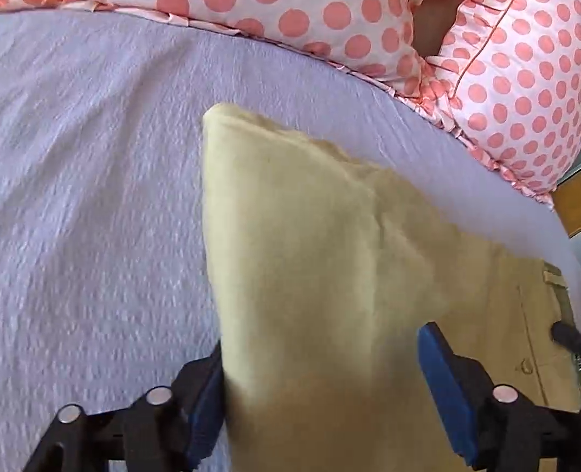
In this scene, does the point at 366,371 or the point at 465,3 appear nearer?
the point at 366,371

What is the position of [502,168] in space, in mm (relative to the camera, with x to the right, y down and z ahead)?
(336, -114, 449)

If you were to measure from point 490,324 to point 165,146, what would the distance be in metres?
0.215

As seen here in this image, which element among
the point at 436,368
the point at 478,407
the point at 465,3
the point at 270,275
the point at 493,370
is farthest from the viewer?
the point at 465,3

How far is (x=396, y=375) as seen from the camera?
0.407 ft

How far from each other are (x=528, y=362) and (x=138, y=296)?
0.241 metres

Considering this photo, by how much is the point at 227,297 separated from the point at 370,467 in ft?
0.271

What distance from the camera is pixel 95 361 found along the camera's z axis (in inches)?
3.55

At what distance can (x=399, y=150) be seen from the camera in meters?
0.279

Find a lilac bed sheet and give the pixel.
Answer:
[38, 219]

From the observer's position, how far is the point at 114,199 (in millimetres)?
124

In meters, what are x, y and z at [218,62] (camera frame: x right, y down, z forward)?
(-0.055, -0.124, 0.212)

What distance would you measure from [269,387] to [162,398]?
0.038m

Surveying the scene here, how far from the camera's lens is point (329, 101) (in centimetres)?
25.9

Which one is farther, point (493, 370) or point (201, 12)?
point (201, 12)

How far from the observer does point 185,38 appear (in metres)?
0.206

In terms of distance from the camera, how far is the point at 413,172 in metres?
0.271

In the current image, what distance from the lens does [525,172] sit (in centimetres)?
44.4
